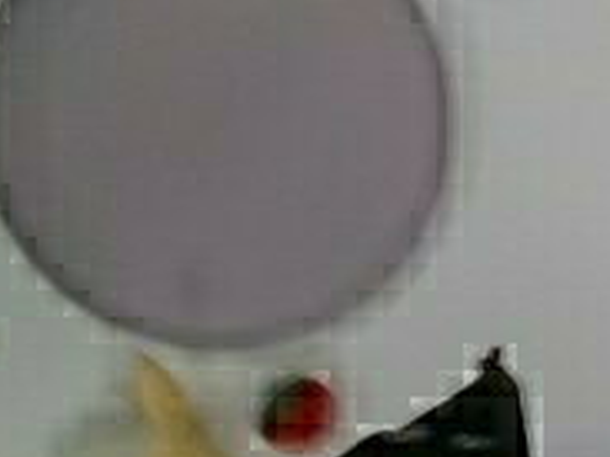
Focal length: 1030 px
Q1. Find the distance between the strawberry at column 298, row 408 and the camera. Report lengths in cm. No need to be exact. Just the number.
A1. 53

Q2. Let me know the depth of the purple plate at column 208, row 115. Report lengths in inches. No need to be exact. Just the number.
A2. 19

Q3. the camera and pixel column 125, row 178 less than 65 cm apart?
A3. Yes

